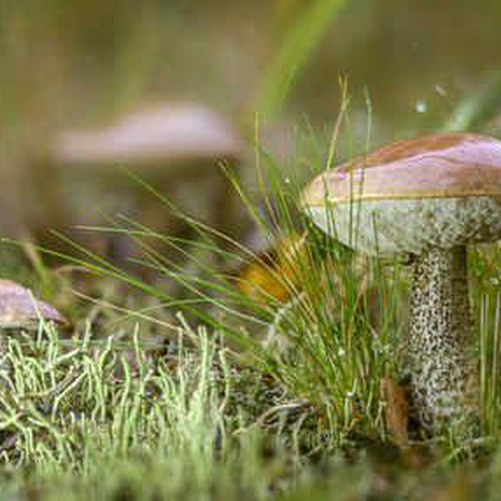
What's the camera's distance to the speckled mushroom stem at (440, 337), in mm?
277 mm

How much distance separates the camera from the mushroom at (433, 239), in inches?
10.2 in

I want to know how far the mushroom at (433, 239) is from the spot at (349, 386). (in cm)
5.9 cm

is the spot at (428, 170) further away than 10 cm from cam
yes

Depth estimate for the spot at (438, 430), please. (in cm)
26.8 cm

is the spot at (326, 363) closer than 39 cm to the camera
yes

